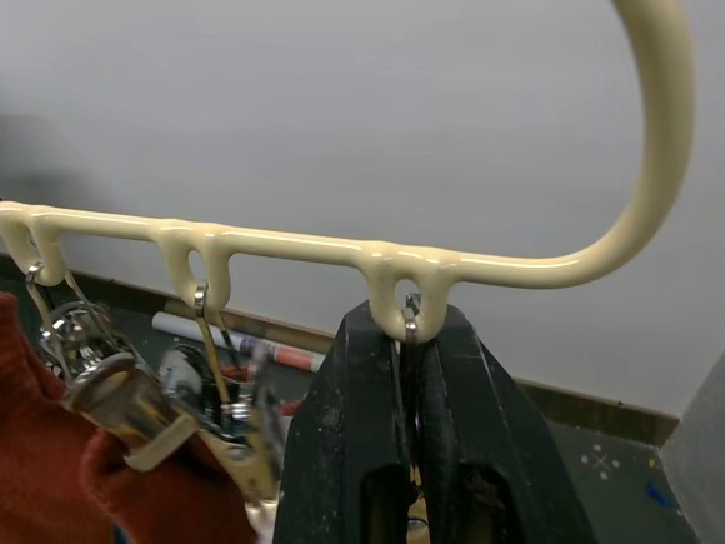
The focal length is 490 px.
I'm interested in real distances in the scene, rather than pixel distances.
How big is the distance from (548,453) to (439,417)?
0.048ft

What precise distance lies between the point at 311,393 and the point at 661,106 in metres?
0.062

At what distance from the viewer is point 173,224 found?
9.1 centimetres

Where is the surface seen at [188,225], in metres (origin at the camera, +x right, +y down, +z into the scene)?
(-0.032, -0.008, 0.088)

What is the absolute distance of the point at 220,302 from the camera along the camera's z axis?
0.313ft

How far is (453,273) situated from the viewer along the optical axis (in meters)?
0.074

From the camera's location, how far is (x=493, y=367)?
0.075m

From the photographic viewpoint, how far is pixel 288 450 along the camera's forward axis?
0.065 metres

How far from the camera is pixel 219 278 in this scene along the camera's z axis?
0.299 ft

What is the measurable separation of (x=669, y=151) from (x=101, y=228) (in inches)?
3.88

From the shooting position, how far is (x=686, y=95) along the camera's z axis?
0.203 ft

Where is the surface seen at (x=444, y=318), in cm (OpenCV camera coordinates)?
(1.3, 0.7, 7.9)

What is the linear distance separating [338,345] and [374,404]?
0.016 metres

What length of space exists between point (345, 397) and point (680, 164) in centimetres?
5.5

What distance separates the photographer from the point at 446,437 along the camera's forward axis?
0.213ft

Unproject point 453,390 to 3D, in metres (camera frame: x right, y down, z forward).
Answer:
(0.013, 0.017, 0.069)

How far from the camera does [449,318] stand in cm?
8.4

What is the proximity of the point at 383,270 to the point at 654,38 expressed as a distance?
4.7cm
